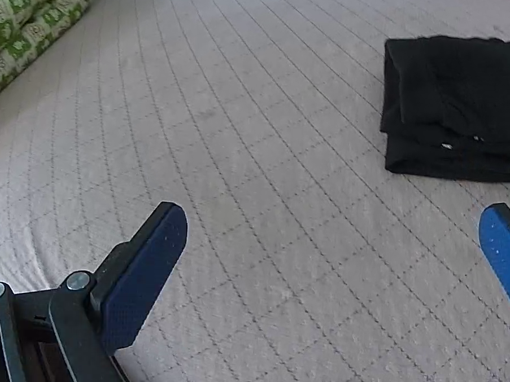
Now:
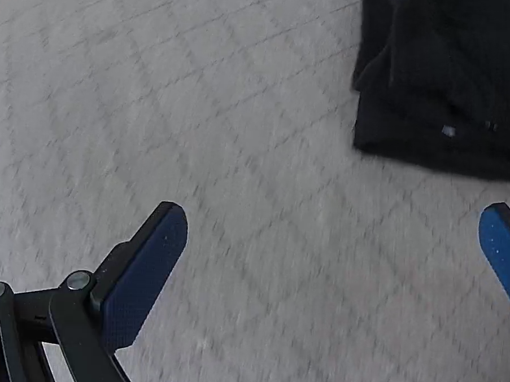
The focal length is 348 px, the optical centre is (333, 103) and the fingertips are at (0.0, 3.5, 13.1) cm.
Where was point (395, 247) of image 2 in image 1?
[420, 229]
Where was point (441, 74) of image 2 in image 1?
[436, 110]
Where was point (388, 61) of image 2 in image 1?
[399, 108]
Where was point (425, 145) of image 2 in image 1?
[434, 159]
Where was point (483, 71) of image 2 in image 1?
[468, 104]
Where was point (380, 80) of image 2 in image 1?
[396, 121]
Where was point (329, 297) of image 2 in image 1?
[374, 259]
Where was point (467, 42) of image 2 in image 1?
[458, 88]
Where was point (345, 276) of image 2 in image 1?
[385, 246]
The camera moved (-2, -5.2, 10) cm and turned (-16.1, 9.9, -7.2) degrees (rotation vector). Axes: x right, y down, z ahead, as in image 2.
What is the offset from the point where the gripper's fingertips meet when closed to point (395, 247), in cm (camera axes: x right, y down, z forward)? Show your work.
Match in image 1: (420, 229)
Lens distortion: large, but it mostly cancels out here
Corrected for the turn = (420, 229) rotated by (16.1, -9.9, 7.2) degrees = (346, 130)
Parallax in y = 130 - 247 = -117 px
Pixels from centre = 130 - 103 = 27 px
Depth = (focal length * move down - pixels from centre * move ahead) / parallax = (348 * (-5.2) - 27 * 10) / (-117) = (-1809.6 - 270) / (-117) = -2079.6 / (-117) = 17.8 cm
Right of the camera: about 3.4 cm
Down from the camera: about 8.0 cm
Offset = (right, down, depth) - fingertips = (3.4, 8.0, 17.8) - (0.0, 3.5, 13.1) = (3.4, 4.5, 4.7) cm
Between the fingers? no
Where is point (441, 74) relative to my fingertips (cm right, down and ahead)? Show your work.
Match in image 1: (436, 110)
Lens distortion: small
Corrected for the turn = (436, 110) rotated by (16.1, -9.9, 7.2) degrees = (380, 21)
Parallax in x = 380 - 441 = -61 px
Pixels from centre = 380 - 333 = 47 px
Depth = (focal length * move right - pixels from centre * move ahead) / parallax = (348 * (-2) - 47 * 10) / (-61) = (-696 - 470) / (-61) = -1166 / (-61) = 19.1 cm
Right of the camera: about 6.2 cm
Down from the camera: about -1.7 cm
Offset = (right, down, depth) - fingertips = (6.2, -1.7, 19.1) - (0.0, 3.5, 13.1) = (6.2, -5.2, 6.0) cm
Between the fingers? no
